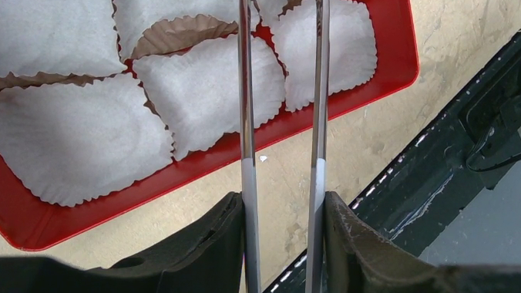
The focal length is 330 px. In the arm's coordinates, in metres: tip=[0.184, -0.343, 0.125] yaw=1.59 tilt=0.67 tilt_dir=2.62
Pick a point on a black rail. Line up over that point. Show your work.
Black rail: pixel (448, 155)
Where the gripper would land: (237, 141)
Error right in the picture ≈ 0.214 m
Error up in the picture ≈ -0.037 m
Picture right, in the arm's axes = (cos(yaw), sin(yaw)) = (cos(1.59), sin(1.59)) = (-0.019, 1.000)
Picture up, in the arm's axes = (-sin(yaw), cos(yaw)) = (-1.000, -0.019)
Move = error right · picture right + error up · picture up = 0.214 · (-0.019, 1.000) + (-0.037) · (-1.000, -0.019) = (0.033, 0.215) m
Target = tip + move = (0.184, -0.343) + (0.033, 0.215) = (0.217, -0.128) m
Length of the move = √(0.033² + 0.215²) = 0.218 m
Lined up to begin with (within 0.02 m)? 0.218 ≥ 0.02, so no
